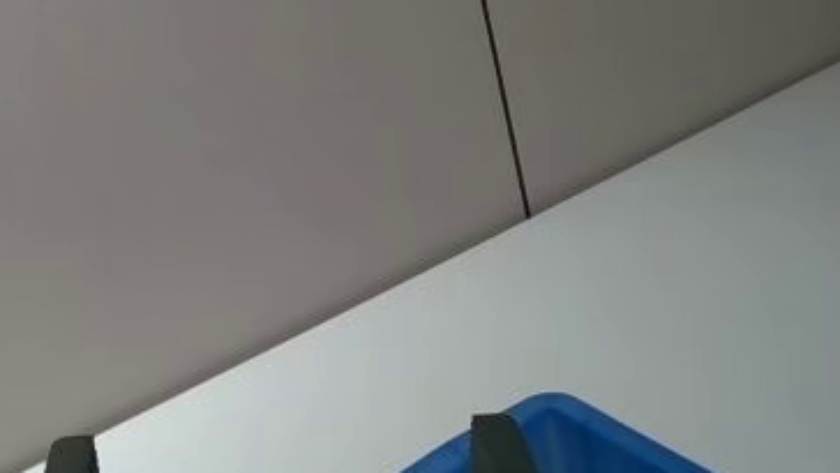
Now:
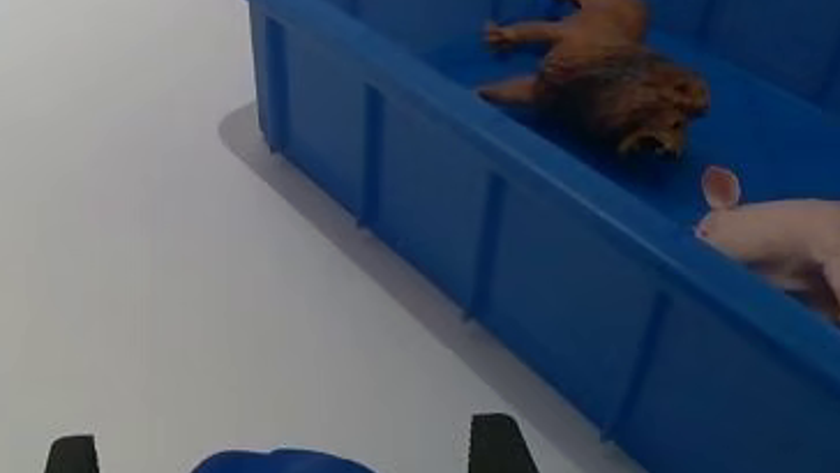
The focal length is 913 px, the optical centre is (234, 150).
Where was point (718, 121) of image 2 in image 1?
out of view
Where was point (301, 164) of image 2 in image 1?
out of view
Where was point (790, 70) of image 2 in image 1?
out of view
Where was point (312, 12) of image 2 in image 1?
out of view
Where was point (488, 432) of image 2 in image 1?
on the gripper
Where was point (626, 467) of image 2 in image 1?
out of view
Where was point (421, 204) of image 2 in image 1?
out of view
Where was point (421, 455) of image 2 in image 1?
out of view
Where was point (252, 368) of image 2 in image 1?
out of view
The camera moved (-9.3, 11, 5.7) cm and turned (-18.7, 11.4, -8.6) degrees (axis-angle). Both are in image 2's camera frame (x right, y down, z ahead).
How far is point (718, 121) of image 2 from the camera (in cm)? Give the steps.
In image 1: out of view, so can't triangulate
Depth ≈ 30.7 cm
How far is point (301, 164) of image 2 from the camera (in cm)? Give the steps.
In image 1: out of view, so can't triangulate
Depth ≈ 30.1 cm
